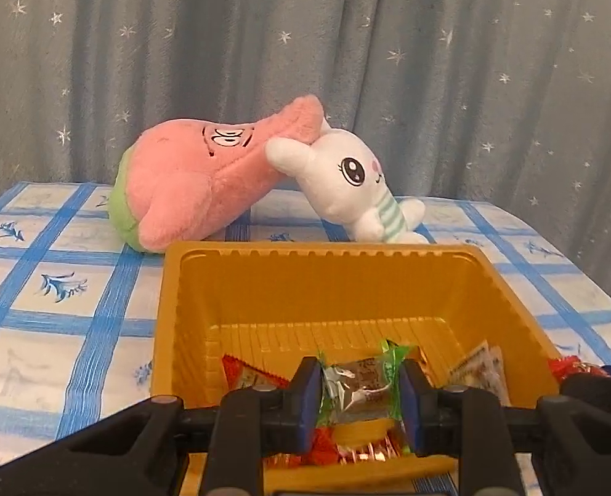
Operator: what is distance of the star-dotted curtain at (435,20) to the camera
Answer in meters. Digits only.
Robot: 0.57
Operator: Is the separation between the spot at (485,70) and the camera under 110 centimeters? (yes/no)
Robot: yes
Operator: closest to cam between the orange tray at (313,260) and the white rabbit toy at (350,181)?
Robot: orange tray
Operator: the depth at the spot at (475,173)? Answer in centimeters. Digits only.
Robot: 76
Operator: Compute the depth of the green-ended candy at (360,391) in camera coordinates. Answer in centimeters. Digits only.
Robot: 14
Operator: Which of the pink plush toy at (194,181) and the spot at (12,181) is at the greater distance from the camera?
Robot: spot at (12,181)
